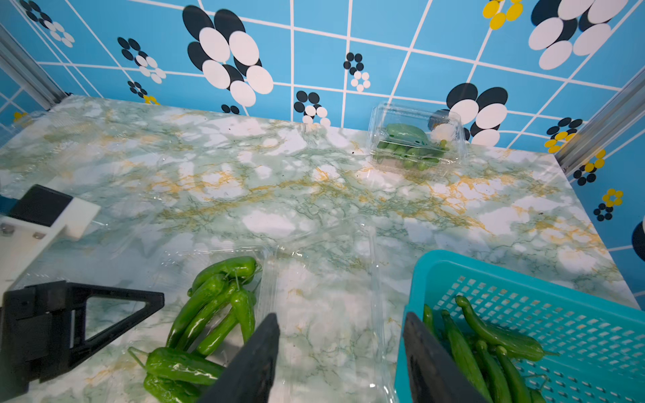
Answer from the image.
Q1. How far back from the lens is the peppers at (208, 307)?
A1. 24.2 cm or so.

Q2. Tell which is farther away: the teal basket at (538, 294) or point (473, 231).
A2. The more distant is point (473, 231).

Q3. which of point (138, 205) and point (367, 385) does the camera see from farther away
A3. The more distant is point (138, 205).

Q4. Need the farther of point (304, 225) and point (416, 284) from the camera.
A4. Point (304, 225) lies farther out.

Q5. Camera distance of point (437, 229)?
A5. Estimated at 32.4 cm.

